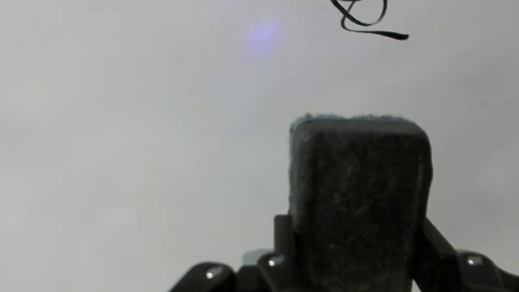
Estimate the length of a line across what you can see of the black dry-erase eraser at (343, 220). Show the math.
True size ~ 4.8 cm
Endpoints: (290, 219), (422, 222)
Apparent size = sqrt((422 - 290)**2 + (222 - 219)**2) = 132 px
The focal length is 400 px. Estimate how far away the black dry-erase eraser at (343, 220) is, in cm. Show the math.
Distance from the camera = focal length * true size / apparent size = 400 * 4.8 / 132 = 14.5 cm
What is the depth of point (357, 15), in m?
0.298
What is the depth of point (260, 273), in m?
0.120
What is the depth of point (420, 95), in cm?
31.5
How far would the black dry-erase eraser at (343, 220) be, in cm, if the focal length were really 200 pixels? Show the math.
Distance from the camera = focal length * true size / apparent size = 200 * 4.8 / 132 = 7.3 cm
